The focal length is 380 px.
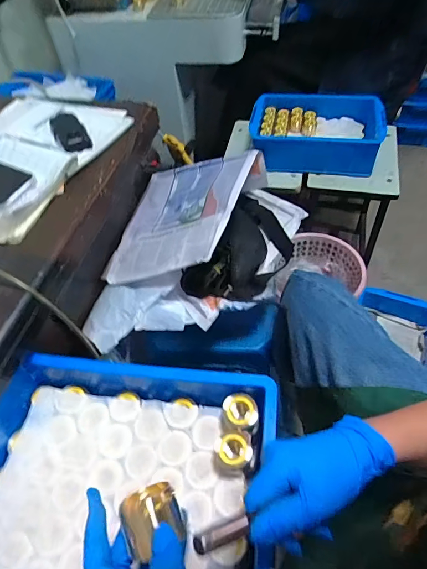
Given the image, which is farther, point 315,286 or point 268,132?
point 268,132

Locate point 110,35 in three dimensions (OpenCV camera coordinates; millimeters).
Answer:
(-300, -727, 1108)

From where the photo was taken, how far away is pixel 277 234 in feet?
2.537

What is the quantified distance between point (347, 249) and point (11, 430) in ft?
3.085

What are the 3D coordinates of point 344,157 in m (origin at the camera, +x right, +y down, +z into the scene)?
(0.344, -0.332, 0.986)

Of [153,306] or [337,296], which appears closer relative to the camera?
[337,296]

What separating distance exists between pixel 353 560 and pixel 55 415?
39.3 cm

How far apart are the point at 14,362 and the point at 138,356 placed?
29.6cm

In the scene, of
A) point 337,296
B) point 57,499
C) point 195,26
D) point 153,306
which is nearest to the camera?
point 57,499

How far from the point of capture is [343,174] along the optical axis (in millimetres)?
1016

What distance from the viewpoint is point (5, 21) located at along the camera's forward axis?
1208mm

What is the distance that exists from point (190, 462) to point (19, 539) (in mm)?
197

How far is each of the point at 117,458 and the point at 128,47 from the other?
1170 millimetres

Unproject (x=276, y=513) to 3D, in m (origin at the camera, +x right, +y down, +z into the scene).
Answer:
(0.046, 0.170, 0.277)

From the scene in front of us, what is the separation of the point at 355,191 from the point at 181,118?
0.795 m

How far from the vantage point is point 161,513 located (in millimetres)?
257

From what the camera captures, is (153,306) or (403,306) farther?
(403,306)

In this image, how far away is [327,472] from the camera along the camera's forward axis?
11.75 inches

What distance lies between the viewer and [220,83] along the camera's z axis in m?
1.282

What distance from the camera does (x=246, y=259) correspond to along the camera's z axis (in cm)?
69.9

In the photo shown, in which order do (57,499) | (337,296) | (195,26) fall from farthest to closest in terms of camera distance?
1. (195,26)
2. (337,296)
3. (57,499)

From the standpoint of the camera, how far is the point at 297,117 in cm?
107.2

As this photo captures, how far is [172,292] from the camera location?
69.3cm
